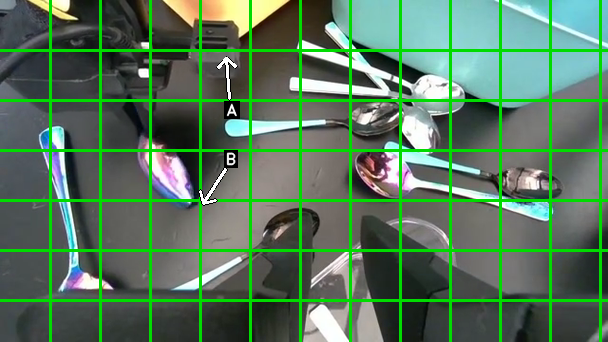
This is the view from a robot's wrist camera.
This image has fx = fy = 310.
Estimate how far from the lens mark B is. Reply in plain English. The camera is 10.8 inches from mark B.
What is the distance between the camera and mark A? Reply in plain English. The camera is 8.4 inches from mark A.
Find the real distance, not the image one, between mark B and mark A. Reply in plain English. I get 5.0 inches.
